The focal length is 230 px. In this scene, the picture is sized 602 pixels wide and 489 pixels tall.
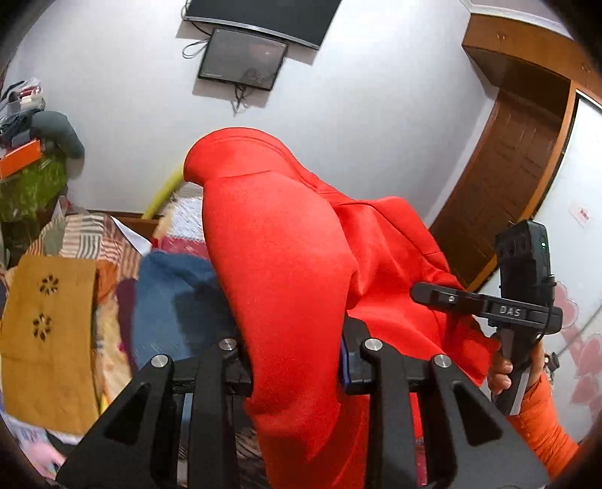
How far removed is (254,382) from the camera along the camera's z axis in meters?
0.069

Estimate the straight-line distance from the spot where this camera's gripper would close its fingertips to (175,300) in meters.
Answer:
0.219

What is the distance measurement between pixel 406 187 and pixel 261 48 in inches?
61.45

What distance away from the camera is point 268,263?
8.7 centimetres

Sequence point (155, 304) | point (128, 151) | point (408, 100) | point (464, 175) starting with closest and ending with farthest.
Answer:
1. point (155, 304)
2. point (128, 151)
3. point (408, 100)
4. point (464, 175)

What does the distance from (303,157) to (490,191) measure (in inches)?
65.34

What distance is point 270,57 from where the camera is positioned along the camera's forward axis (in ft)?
2.801

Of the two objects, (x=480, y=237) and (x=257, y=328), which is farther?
(x=480, y=237)

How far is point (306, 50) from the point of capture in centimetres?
91.5

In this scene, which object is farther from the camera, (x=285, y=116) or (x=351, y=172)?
(x=351, y=172)

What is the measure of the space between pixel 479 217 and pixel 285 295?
2.211m

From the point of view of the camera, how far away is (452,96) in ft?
4.196

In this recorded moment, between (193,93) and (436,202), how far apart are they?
2.300 meters

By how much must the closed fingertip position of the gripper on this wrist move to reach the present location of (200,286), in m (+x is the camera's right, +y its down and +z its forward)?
(-0.137, 0.023, 0.160)

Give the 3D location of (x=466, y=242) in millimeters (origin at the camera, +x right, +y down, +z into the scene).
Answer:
(1508, -14, 1709)

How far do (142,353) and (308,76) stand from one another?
1.359 meters

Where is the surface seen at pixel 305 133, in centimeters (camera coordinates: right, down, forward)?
(2.7, -66.0, 127.5)

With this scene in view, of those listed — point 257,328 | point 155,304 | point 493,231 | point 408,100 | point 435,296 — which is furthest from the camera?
point 493,231

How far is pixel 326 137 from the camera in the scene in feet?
4.371

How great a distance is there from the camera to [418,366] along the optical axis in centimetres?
6.8

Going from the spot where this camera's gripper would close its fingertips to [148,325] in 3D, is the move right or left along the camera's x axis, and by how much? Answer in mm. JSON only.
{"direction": "left", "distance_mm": 190}

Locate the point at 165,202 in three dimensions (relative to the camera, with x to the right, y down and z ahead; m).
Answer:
(-0.836, -0.253, 1.236)

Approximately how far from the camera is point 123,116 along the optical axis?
82.0 centimetres

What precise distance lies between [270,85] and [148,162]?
2.644 ft

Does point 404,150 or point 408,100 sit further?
point 404,150

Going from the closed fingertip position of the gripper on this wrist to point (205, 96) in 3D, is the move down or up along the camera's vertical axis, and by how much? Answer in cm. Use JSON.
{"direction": "up", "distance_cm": 80.1}

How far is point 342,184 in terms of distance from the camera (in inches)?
63.56
